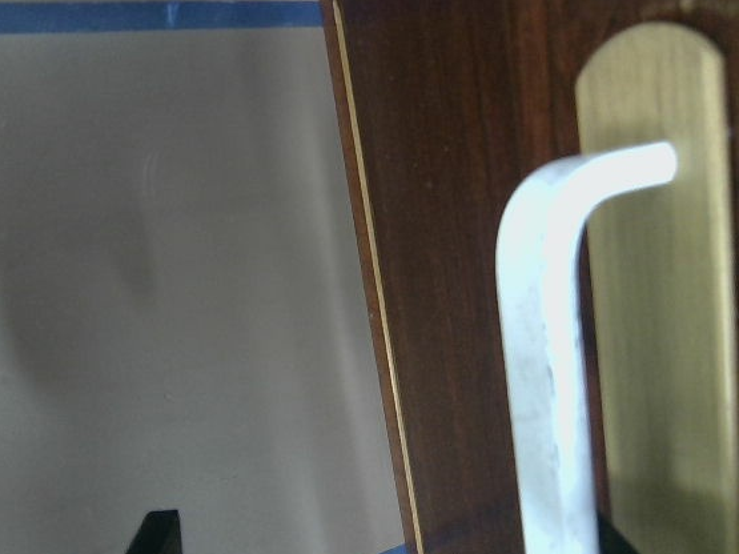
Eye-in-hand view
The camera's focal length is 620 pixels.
**Am I, at my fingertips, closer than 1.3 inches to the handle @ (547, 377)?**
No

